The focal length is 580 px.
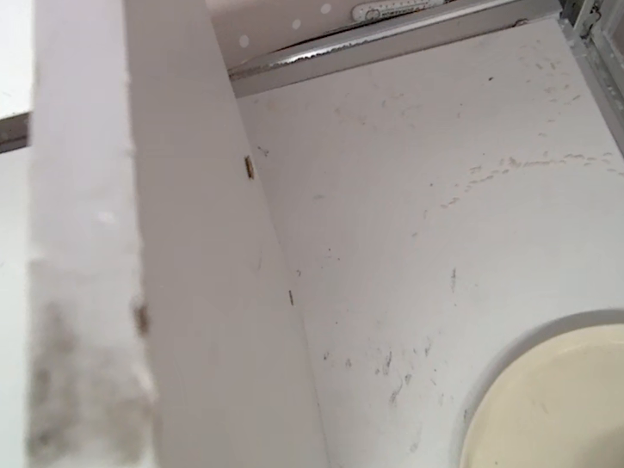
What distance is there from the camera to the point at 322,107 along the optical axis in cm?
50.0

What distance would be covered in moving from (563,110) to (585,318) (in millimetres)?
158

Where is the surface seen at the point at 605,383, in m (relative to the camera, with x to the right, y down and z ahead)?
(0.177, 0.086, 0.391)

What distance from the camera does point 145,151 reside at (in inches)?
2.67

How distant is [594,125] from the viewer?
47.8 cm

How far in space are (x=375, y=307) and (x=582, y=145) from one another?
19.7 centimetres

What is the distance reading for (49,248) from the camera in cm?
5.8

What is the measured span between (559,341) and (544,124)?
0.167 m

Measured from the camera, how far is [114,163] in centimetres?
6.2

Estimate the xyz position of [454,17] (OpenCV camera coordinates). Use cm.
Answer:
(12.1, -18.0, 53.9)

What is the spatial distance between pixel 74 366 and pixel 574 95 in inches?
19.84

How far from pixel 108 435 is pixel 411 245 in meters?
0.405

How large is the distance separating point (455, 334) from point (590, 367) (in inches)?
3.17

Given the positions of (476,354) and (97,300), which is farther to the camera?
(476,354)

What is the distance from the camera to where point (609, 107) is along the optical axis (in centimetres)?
49.6

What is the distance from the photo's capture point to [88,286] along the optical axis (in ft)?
0.185

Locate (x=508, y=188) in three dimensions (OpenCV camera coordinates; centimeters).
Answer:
(14.2, -3.2, 46.0)

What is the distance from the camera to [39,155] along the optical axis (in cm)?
6.3

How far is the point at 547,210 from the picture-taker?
452mm
